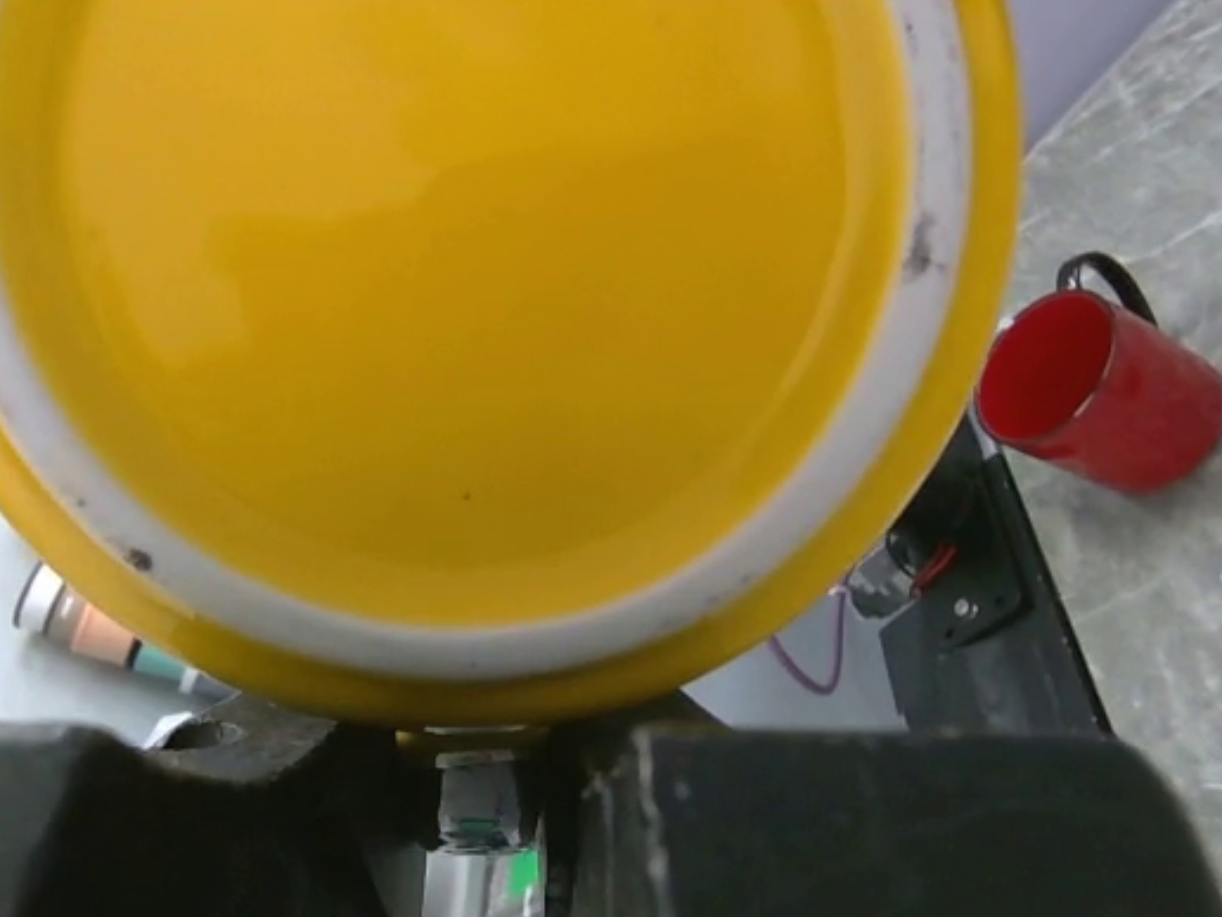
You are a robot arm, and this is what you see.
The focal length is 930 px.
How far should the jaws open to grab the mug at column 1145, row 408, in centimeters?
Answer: Somewhere near 11.4 centimeters.
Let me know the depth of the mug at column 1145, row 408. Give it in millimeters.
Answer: About 453 millimeters.
